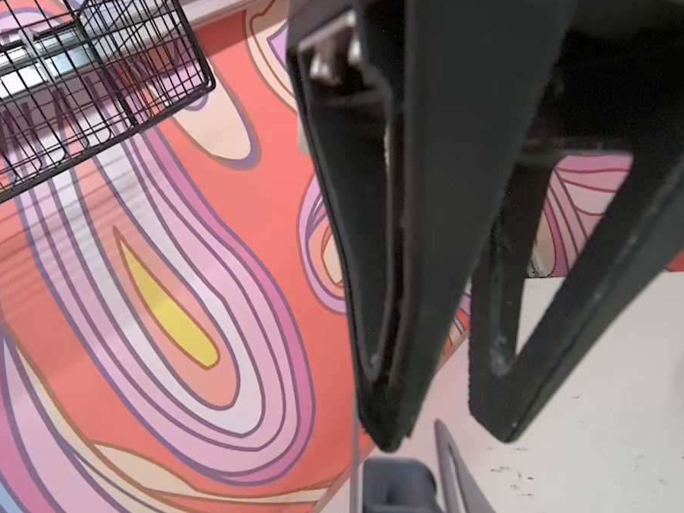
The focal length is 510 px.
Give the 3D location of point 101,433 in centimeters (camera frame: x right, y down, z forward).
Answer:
(-21.4, 14.9, 44.5)

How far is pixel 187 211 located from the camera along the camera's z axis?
1.675 ft

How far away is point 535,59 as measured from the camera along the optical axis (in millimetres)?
68

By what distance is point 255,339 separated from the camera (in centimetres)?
53.6

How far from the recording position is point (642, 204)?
0.089 metres

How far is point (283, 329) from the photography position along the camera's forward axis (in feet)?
1.824

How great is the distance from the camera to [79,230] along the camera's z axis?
455 millimetres

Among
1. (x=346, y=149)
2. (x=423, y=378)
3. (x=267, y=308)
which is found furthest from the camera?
(x=267, y=308)

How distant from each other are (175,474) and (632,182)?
1.589 feet

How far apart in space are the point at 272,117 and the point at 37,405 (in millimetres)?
347

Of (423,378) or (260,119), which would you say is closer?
(423,378)

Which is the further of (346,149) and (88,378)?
(88,378)

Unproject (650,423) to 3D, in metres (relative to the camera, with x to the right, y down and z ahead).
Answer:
(0.255, 0.130, 0.408)

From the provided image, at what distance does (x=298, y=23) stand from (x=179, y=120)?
43.0 cm

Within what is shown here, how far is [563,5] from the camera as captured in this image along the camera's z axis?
65mm

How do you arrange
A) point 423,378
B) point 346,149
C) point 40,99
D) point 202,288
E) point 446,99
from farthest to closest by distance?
1. point 202,288
2. point 40,99
3. point 346,149
4. point 423,378
5. point 446,99

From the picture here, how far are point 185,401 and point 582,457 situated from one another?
36.2cm

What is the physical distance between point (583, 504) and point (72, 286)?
451mm

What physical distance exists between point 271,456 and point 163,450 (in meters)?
0.114

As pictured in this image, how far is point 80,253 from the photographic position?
1.490 ft

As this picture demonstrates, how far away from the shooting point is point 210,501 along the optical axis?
48.9cm

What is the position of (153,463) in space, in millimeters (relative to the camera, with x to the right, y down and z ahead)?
(-177, 183, 465)
